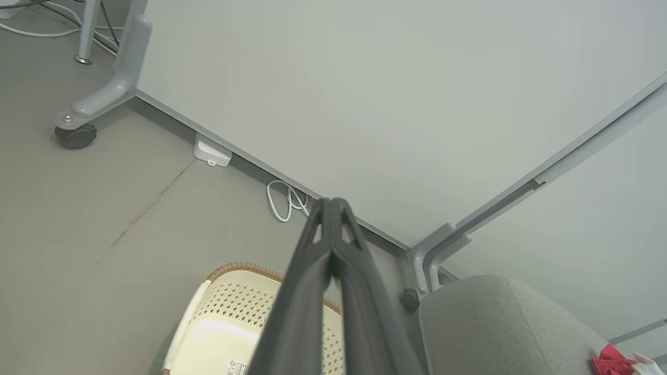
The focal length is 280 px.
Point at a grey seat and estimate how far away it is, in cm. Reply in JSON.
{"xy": [510, 349], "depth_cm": 48.3}
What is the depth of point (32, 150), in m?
0.495
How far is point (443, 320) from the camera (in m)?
0.621
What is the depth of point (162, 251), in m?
0.528
